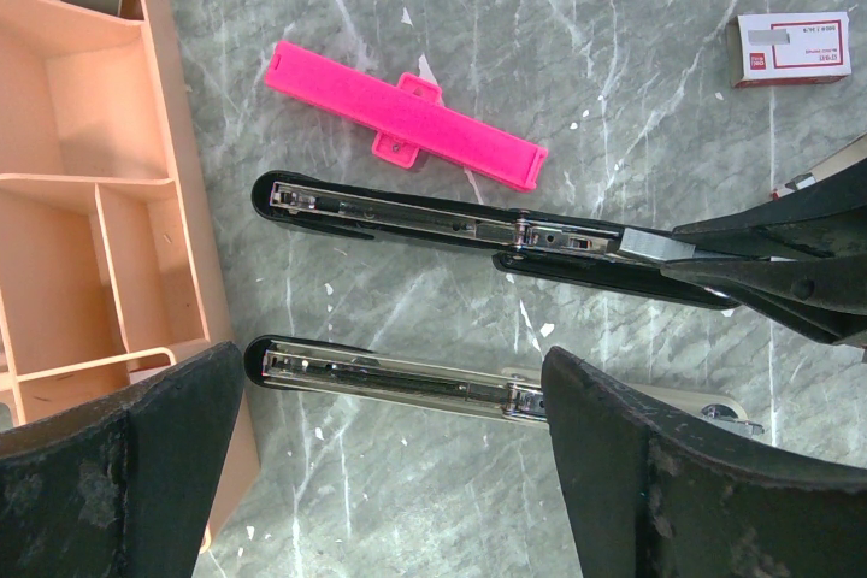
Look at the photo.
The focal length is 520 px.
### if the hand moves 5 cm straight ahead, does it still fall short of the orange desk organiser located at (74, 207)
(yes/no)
Yes

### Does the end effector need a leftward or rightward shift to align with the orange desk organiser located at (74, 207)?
Left

